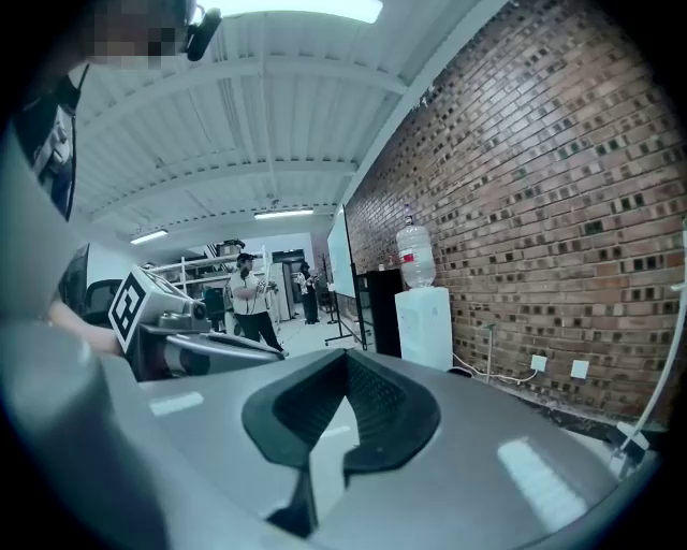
- I'm trying to figure out if the spot at <337, 191> or the spot at <419, 176> is closer to the camera. Which?
- The spot at <419, 176>
- I'm trying to figure out if the spot at <492, 313> or the spot at <278, 160> is closer to the camera. Which?
- The spot at <492, 313>
- I'm trying to figure out if the spot at <446, 334> or the spot at <366, 179> is closer to the camera. Which?
- The spot at <446, 334>
- Depth of the spot at <418, 199> from the viewer?
- Approximately 1.31 m
- How far would I have to move to get from the spot at <492, 313> to the spot at <366, 179> in a straight line?
- Approximately 2.14 m
- What's the as-the-crow-flies distance from the spot at <419, 176> to the spot at <337, 191>?
- Approximately 2.38 m
